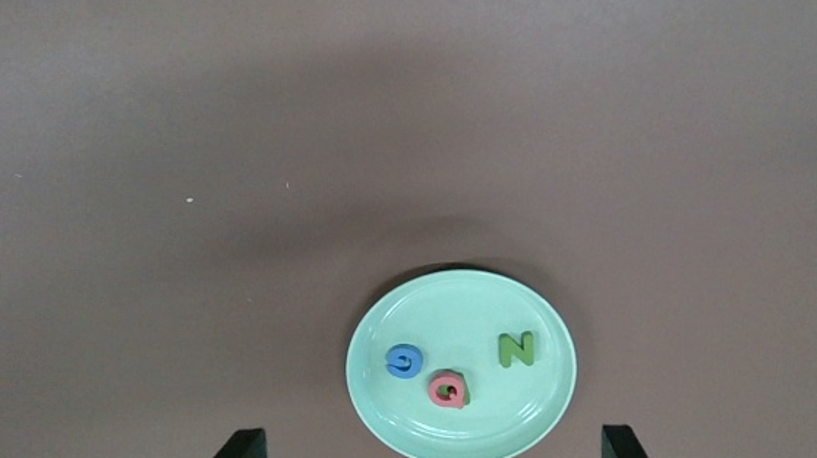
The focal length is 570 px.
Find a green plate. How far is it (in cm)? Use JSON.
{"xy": [473, 322], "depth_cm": 49.8}
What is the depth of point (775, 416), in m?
0.54
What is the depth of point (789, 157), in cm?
45.8
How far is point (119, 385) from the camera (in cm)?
51.5
